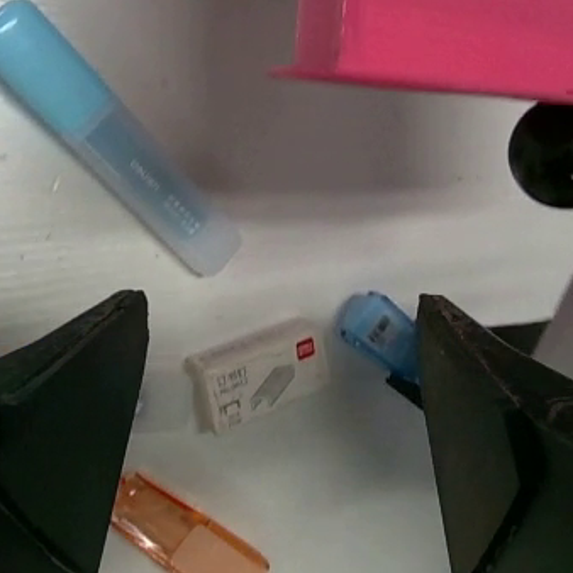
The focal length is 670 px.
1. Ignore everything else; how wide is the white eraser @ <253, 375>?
Around 0.032 m, I'd say.
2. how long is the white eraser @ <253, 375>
Estimated 0.057 m.
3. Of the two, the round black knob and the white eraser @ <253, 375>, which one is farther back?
The white eraser, it's more distant.
